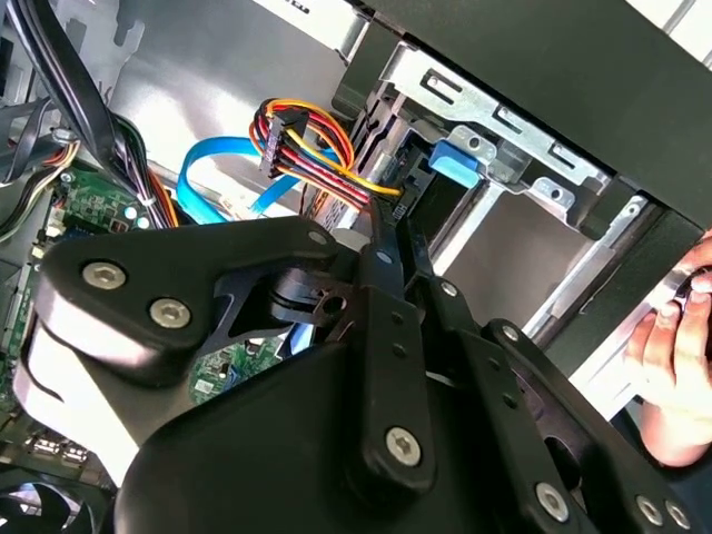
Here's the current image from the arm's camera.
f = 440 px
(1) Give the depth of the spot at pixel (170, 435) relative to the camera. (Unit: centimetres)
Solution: 6.2 cm
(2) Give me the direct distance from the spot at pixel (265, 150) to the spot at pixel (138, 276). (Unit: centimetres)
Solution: 8.6 cm
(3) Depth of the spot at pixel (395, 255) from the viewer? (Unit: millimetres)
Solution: 133 mm
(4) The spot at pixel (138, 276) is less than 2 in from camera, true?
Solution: no
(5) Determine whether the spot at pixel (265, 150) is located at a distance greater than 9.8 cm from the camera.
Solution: yes
